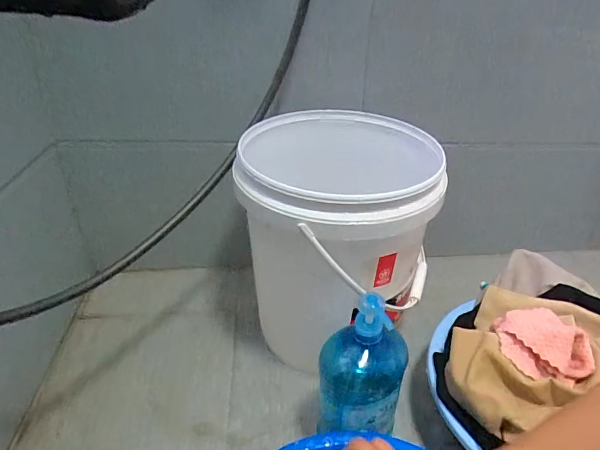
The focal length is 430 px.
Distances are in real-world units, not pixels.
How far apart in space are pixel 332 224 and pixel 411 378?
34.1cm

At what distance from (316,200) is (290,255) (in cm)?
16.0

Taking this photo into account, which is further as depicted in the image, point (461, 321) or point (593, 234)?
point (593, 234)

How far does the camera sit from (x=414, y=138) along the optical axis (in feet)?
2.243

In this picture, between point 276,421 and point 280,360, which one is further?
point 280,360

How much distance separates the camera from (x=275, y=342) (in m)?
0.706

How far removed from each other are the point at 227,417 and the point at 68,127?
19.71 inches

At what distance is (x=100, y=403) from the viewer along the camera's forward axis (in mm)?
643

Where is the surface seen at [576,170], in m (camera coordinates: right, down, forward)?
(0.591, -0.118, 0.865)

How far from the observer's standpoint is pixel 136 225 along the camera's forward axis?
80.5 cm

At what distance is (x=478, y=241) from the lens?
98.8 cm

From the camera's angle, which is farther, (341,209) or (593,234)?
(593,234)

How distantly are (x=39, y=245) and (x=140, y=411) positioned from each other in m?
0.341

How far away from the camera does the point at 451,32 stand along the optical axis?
0.689 meters

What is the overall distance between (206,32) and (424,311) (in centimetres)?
61.7

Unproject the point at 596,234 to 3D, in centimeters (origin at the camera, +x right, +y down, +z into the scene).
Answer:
(70.6, 2.4, 96.0)

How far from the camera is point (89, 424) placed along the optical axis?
0.619 meters

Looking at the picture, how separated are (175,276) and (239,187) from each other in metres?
0.340

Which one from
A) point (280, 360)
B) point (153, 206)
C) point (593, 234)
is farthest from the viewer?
point (593, 234)

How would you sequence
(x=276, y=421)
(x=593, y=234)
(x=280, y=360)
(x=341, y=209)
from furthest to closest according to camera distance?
(x=593, y=234) → (x=280, y=360) → (x=276, y=421) → (x=341, y=209)

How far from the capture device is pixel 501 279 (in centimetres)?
68.8

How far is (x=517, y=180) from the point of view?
0.879 meters

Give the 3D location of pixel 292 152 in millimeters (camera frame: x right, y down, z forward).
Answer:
(-11, -115, 684)
